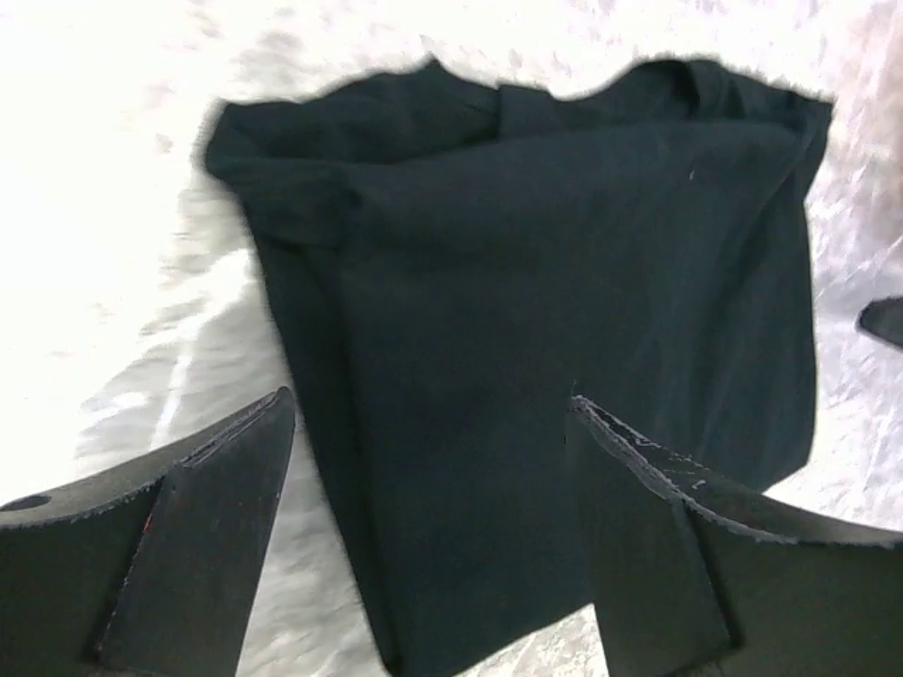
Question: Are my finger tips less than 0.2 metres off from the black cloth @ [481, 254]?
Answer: yes

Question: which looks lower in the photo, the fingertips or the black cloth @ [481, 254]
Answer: the fingertips

